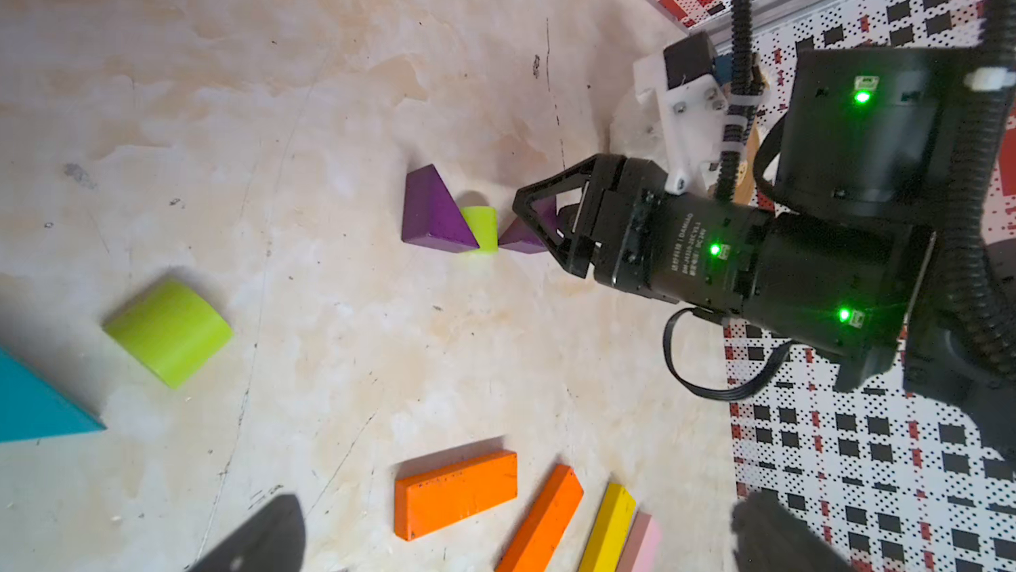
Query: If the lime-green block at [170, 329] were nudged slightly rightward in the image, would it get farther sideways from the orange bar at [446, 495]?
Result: No
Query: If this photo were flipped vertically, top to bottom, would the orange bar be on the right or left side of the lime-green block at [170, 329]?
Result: Right
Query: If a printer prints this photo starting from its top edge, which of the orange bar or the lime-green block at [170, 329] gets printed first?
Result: The lime-green block
